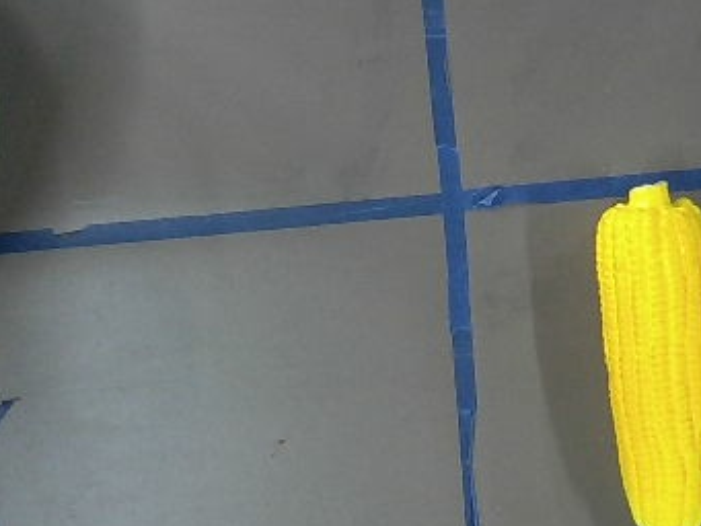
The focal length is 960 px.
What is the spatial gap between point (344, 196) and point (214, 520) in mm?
175

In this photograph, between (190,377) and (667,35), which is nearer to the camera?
(667,35)

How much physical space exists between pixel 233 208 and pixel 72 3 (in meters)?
0.12

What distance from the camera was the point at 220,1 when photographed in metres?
0.45

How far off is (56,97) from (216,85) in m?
0.07

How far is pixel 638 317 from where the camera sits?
0.41 m

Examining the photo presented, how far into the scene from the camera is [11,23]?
46.1 centimetres

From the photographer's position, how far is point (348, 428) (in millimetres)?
468

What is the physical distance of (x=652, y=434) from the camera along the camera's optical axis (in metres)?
0.41

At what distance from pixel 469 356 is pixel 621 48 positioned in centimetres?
16.1

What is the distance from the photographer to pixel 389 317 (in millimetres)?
462

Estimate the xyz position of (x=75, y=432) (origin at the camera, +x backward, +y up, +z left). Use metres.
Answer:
(-0.478, -0.084, 0.135)

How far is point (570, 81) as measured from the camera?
1.462 ft

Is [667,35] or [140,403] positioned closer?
[667,35]

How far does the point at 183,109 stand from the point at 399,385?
166 millimetres

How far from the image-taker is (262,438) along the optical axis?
1.547 ft

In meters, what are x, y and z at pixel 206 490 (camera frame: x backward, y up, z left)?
(-0.476, -0.113, 0.072)

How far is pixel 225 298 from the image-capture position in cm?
46.6

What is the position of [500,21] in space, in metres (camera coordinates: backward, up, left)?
(-0.445, 0.111, -0.070)

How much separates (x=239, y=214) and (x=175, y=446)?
0.12m
